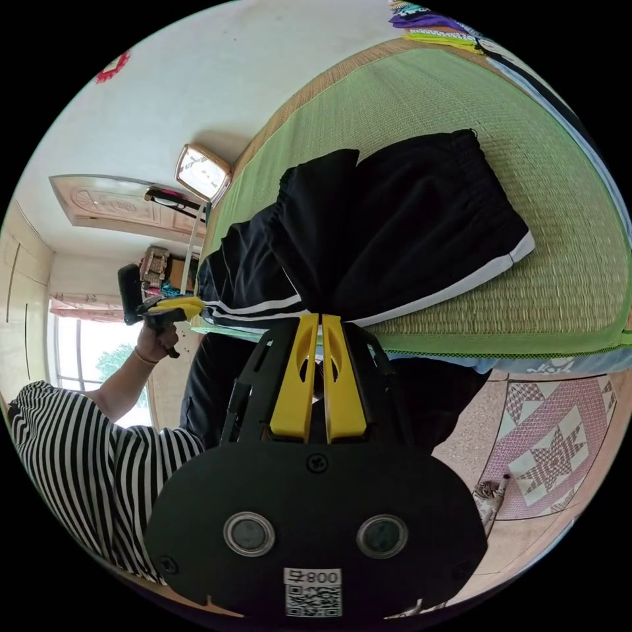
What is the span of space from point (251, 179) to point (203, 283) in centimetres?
36.1

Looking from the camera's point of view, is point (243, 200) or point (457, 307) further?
point (243, 200)

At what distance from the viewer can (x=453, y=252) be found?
87mm

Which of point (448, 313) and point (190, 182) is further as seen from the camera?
point (190, 182)

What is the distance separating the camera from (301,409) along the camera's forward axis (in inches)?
2.54

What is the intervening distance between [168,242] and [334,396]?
2217 mm

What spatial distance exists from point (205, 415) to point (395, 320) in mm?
385

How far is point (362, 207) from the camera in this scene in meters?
0.14

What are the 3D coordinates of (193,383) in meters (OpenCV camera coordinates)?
(-0.289, 0.144, 0.360)

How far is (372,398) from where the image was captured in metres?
0.07

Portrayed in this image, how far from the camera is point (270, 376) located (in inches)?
2.99

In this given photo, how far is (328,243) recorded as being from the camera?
0.457 ft

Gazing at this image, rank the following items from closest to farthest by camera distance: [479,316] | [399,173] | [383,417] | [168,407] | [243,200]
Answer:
[383,417]
[479,316]
[399,173]
[243,200]
[168,407]

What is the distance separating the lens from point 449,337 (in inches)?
3.86

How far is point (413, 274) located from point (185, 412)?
47.9 centimetres

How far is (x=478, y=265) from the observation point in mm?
75

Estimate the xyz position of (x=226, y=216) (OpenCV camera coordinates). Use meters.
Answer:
(-0.336, -0.388, 0.568)

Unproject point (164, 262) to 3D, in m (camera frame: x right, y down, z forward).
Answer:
(-1.647, -0.637, 1.522)

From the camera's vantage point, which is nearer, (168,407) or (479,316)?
(479,316)

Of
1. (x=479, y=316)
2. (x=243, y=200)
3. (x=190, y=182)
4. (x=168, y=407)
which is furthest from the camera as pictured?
(x=168, y=407)

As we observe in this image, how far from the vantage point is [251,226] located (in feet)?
1.05

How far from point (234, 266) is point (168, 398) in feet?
9.38

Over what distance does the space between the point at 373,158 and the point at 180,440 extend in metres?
0.50
